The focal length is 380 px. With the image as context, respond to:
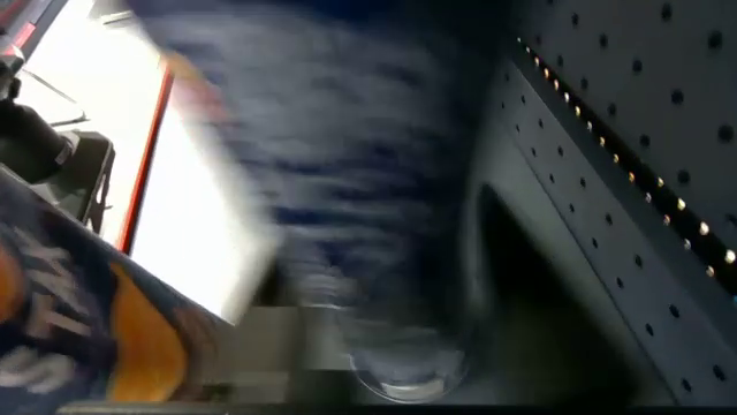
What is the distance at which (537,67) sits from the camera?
0.253 m

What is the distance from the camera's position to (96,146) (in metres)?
0.516

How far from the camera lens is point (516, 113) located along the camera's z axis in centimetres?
27.3

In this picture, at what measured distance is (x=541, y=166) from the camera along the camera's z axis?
0.830 feet

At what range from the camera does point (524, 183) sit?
0.267 metres

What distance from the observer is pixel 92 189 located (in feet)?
1.596

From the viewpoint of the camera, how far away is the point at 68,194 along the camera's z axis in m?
0.473

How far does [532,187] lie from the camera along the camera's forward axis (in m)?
0.262
